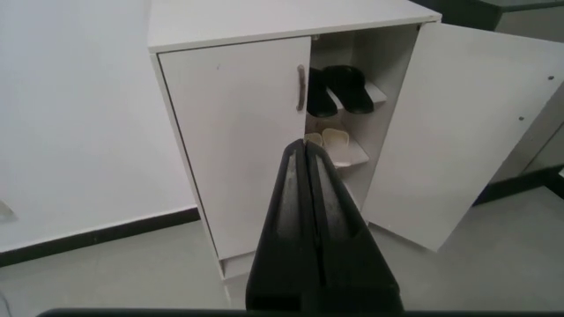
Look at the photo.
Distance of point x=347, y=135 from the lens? ~93.5 cm
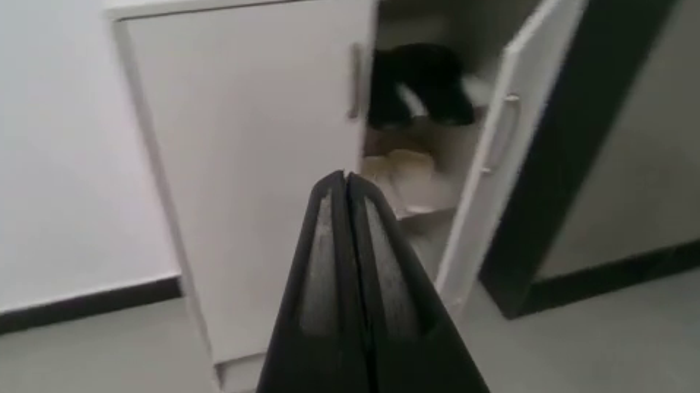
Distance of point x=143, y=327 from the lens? ~107.6 cm
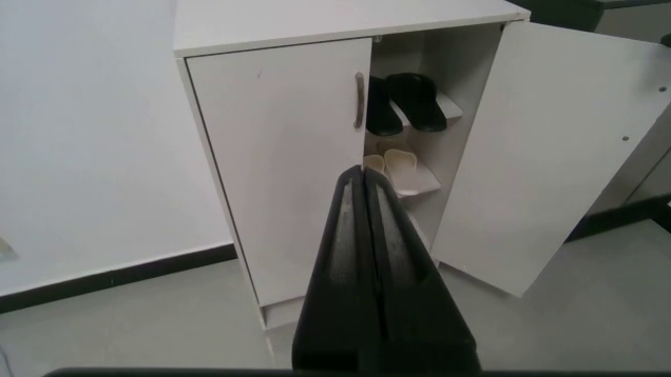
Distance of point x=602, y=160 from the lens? ~64.1 cm
